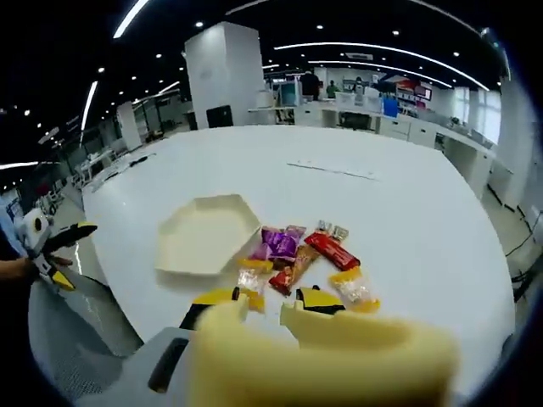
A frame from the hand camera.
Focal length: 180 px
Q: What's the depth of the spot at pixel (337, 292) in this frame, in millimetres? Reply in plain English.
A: The distance between the lens and the spot at pixel (337, 292) is 213 millimetres.
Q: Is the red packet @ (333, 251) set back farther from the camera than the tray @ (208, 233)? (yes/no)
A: No
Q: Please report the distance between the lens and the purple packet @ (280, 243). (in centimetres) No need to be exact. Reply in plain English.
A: The z-distance from the camera to the purple packet @ (280, 243) is 27 centimetres.
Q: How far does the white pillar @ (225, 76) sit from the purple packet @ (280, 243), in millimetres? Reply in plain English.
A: The white pillar @ (225, 76) lies at a distance from the purple packet @ (280, 243) of about 3010 millimetres.
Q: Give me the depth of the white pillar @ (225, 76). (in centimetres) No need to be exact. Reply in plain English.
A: Along the camera's viewing axis, the white pillar @ (225, 76) is 224 centimetres out.
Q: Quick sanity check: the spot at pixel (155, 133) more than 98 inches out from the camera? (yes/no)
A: Yes
